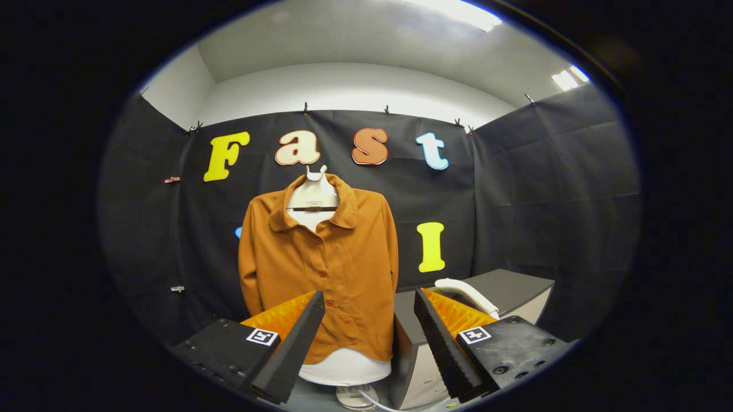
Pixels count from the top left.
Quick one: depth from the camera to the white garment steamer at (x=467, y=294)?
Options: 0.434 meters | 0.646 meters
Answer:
0.434 meters
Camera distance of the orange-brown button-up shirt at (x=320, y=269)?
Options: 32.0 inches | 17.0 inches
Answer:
17.0 inches
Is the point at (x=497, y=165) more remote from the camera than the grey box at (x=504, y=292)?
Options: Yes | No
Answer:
Yes
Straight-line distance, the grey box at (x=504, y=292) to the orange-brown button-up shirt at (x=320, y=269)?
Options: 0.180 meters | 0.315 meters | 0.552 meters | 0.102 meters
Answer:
0.552 meters
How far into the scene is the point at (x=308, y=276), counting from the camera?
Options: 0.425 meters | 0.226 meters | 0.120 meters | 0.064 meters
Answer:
0.425 meters
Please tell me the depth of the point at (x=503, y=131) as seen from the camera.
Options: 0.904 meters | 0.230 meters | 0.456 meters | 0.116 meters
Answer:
0.904 meters
